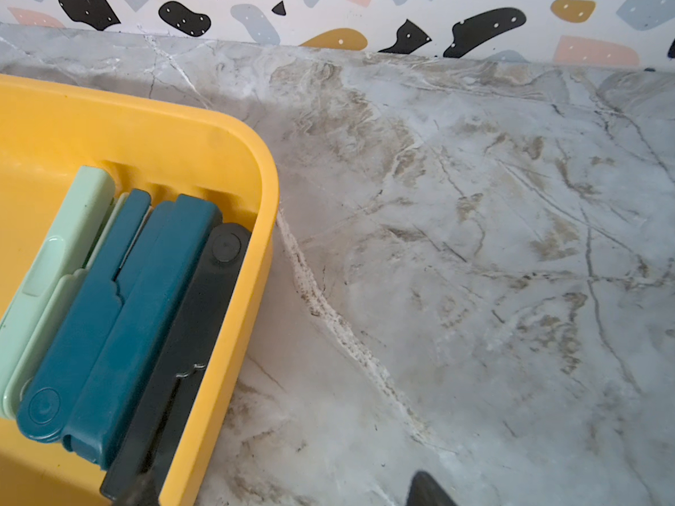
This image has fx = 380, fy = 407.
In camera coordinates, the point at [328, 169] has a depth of 270 millimetres.
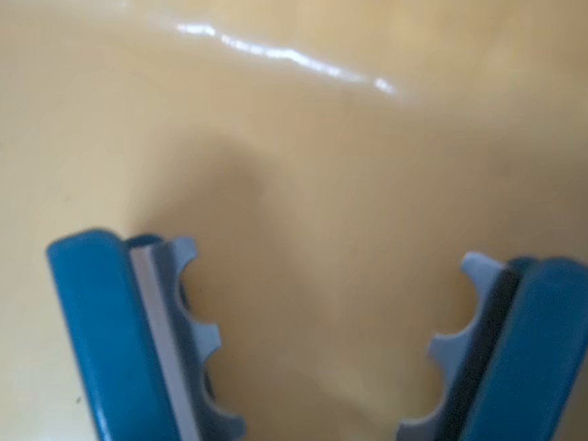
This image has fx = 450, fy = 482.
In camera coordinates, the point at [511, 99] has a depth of 107 millimetres.
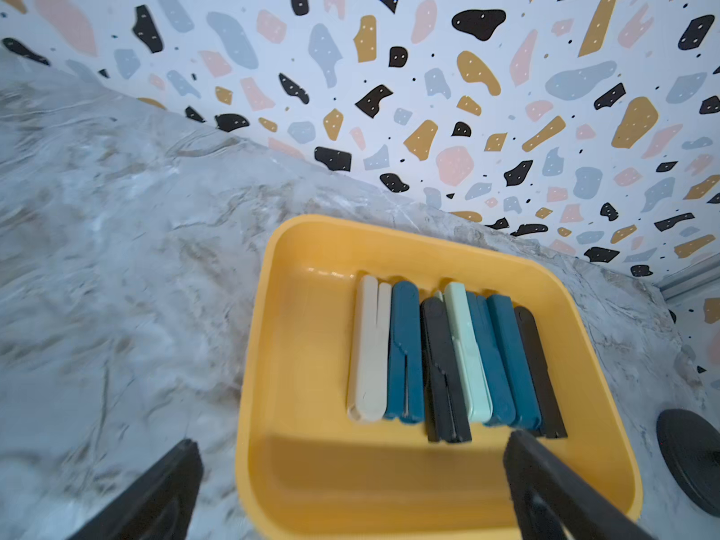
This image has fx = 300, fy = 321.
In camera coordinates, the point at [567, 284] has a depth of 495 millimetres.
